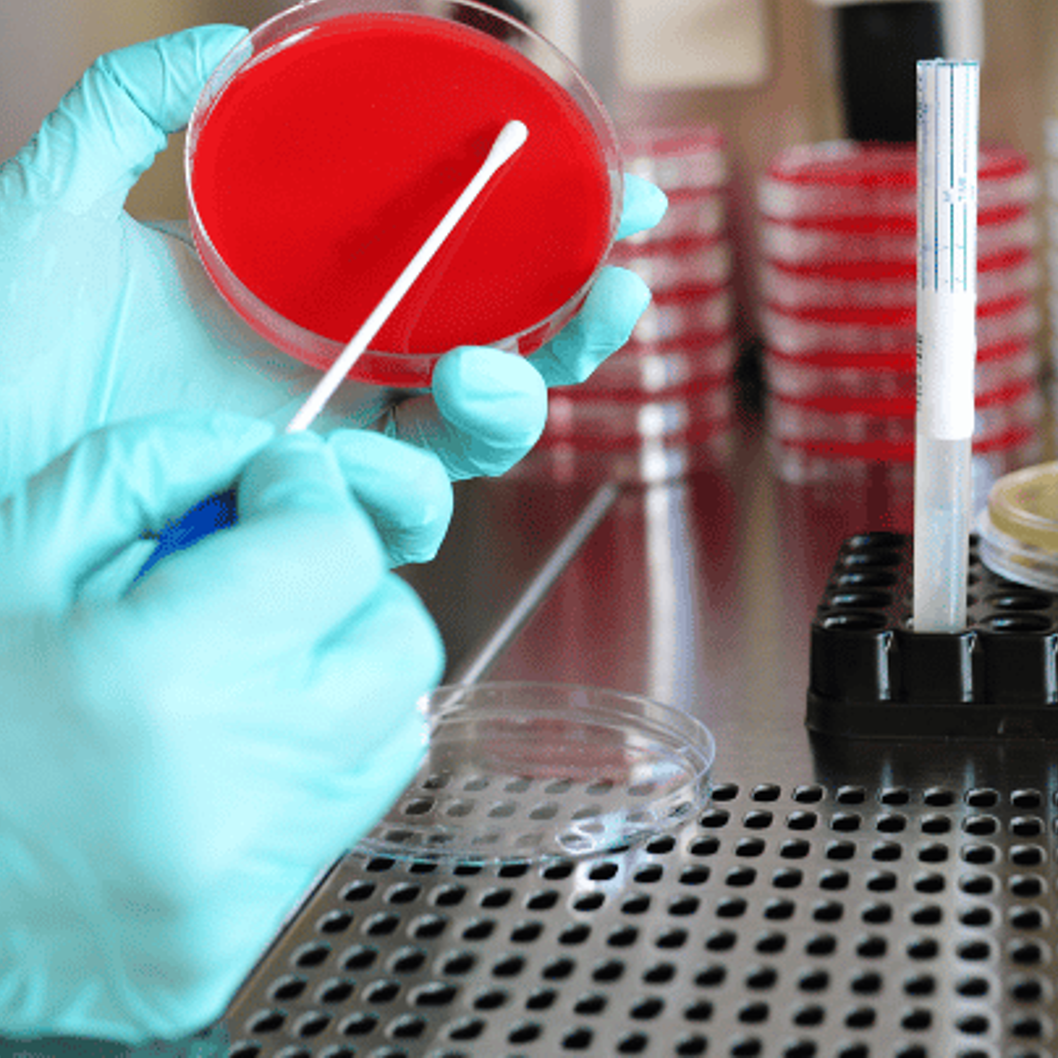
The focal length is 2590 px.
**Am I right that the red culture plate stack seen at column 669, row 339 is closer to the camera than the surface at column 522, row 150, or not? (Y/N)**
N.

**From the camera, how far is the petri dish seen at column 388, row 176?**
Roughly 22.0in.

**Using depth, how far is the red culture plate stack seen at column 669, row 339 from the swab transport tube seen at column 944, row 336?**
Roughly 10.3in.

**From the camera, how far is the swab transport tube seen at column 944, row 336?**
Roughly 22.1in.

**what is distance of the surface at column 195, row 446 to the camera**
Roughly 20.2in.

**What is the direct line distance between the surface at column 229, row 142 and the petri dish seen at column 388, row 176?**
Roughly 1.4in.

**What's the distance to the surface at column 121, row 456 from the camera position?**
Roughly 19.9in.

